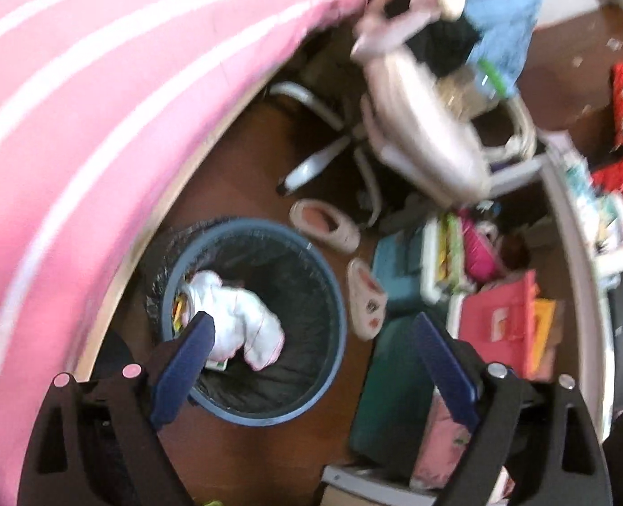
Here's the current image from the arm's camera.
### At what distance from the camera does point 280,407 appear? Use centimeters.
33.9

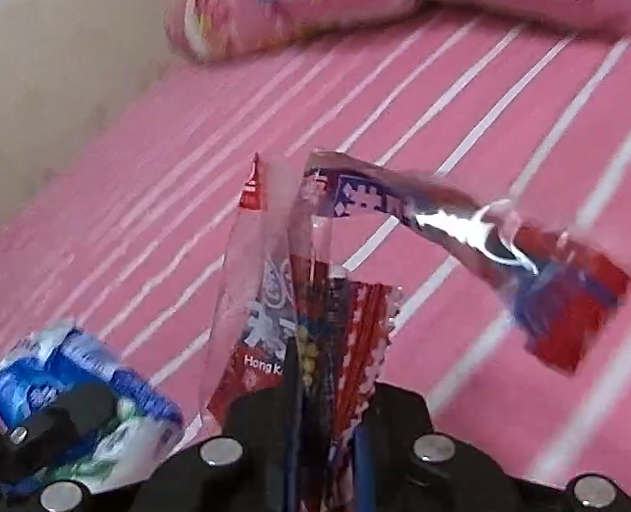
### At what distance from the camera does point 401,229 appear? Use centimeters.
34.3

